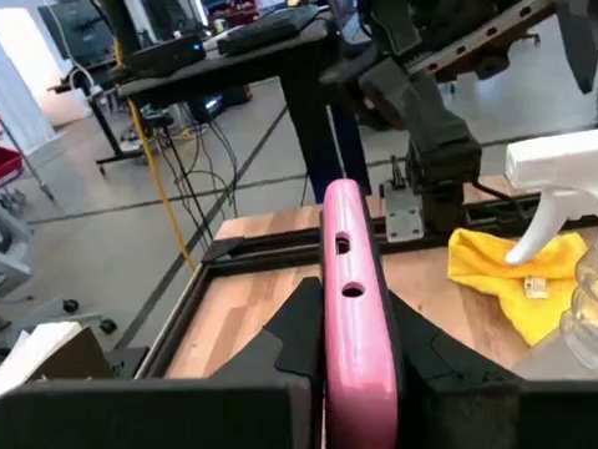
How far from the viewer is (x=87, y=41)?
3.562 metres

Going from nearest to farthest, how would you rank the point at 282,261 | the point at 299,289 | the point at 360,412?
the point at 360,412, the point at 299,289, the point at 282,261

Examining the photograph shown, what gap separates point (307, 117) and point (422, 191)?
0.373 metres

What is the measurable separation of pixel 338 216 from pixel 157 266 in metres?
2.233

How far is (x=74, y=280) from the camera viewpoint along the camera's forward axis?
231.5 centimetres

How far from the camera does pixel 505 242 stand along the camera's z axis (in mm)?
455

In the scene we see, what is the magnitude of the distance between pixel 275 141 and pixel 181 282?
1.793 metres

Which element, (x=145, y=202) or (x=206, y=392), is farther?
(x=145, y=202)

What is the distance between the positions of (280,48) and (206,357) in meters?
0.543

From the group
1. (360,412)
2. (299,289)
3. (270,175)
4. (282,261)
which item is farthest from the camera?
(270,175)

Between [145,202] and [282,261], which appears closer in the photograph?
[282,261]

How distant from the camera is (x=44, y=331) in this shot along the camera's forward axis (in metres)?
0.251

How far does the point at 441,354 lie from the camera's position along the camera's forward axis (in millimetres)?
64

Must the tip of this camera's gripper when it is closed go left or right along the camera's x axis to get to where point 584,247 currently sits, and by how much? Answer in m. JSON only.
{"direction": "right", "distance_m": 0.307}

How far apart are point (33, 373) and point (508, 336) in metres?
0.405

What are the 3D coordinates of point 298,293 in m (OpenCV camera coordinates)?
(0.000, 0.016, 0.093)

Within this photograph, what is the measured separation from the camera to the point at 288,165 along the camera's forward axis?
2.941 m

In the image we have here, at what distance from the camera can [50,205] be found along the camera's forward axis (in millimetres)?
3630

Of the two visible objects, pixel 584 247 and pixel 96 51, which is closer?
pixel 584 247

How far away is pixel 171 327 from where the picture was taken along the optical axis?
53.9cm

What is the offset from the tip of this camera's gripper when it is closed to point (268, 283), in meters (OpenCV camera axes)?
(-0.056, 0.066, 0.478)

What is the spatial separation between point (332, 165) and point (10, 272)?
4.196ft

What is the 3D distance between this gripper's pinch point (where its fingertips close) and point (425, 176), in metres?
0.427

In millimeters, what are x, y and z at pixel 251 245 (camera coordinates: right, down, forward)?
(-78, 34, 657)

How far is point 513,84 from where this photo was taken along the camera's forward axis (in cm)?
306.5

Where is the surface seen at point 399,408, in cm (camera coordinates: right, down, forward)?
(1.5, 2.8, 6.1)

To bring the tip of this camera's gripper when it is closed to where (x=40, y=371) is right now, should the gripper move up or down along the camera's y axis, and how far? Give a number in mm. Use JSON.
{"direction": "down", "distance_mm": 62}
